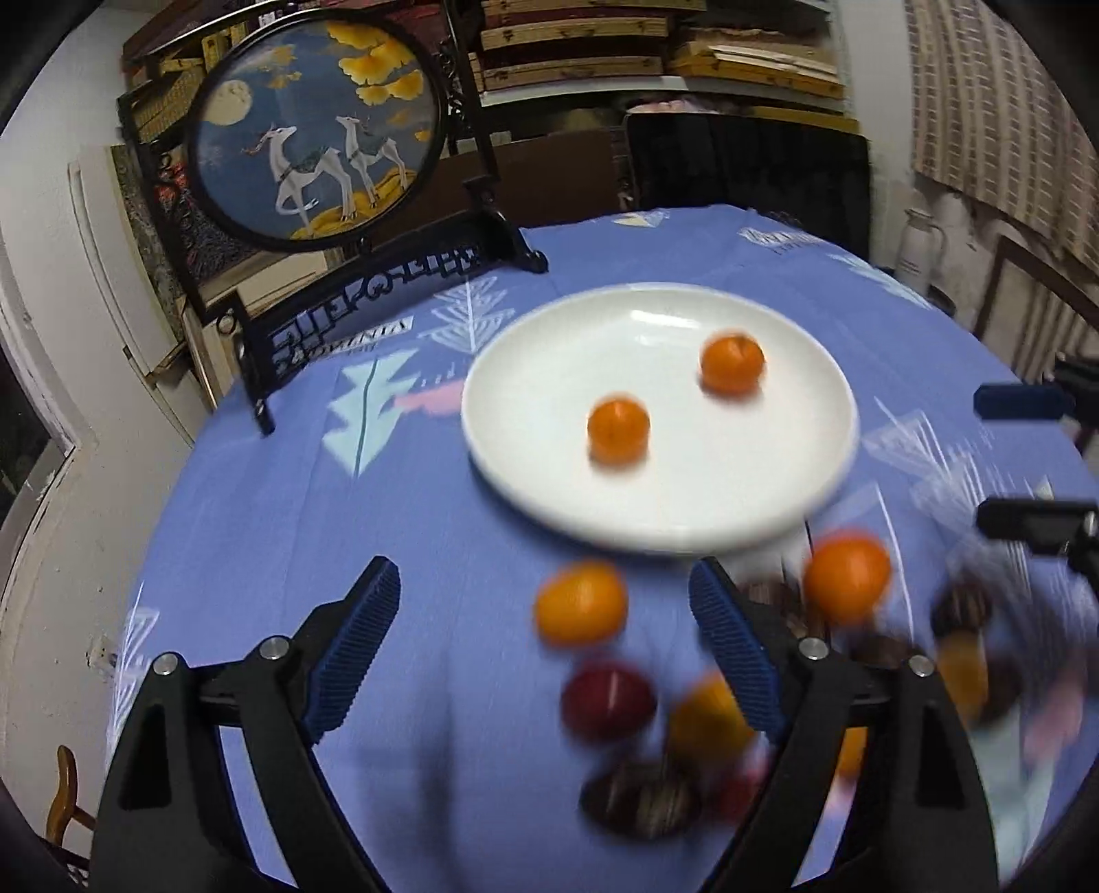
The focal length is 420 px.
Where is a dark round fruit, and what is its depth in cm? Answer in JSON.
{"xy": [608, 702], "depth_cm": 12.9}
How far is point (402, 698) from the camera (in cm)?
16.6
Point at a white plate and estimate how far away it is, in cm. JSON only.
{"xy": [730, 475], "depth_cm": 22.1}
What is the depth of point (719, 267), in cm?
42.6
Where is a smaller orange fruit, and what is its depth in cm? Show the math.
Location: (616, 423)
Opposite edges: (618, 397), (618, 465)
Apparent size = 465 − 397 = 68 px
Actual size ≈ 3.8 cm
Depth = focal length × actual size ÷ apparent size = 420 × 3.8 ÷ 68 = 23.5 cm
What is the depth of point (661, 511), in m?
0.213
